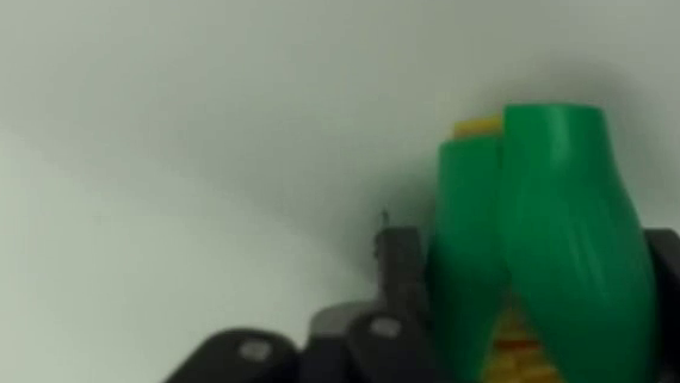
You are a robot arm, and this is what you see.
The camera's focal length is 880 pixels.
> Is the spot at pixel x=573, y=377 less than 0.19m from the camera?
Yes
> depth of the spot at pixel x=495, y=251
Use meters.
0.152m.
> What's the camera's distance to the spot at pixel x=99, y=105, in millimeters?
The camera is 181mm from the spot at pixel x=99, y=105.
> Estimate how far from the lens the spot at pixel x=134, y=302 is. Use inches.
Estimated at 7.3in.
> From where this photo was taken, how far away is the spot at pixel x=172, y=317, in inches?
I'd say 7.3in.
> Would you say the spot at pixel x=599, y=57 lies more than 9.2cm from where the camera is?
Yes
